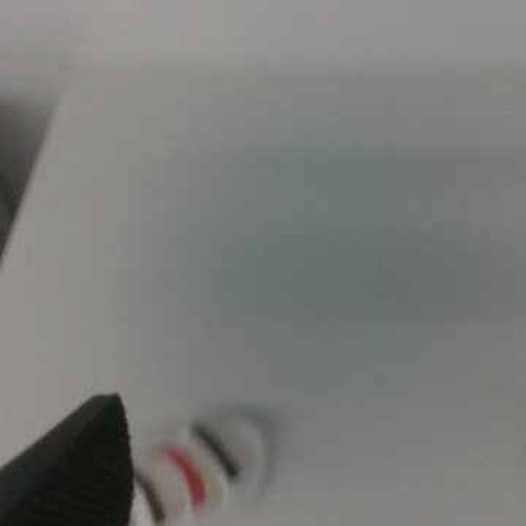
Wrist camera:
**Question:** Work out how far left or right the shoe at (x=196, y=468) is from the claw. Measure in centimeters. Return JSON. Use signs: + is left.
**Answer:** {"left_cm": 6.6}

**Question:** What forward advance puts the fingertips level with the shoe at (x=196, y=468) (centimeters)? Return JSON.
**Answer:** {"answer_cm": 18.6}

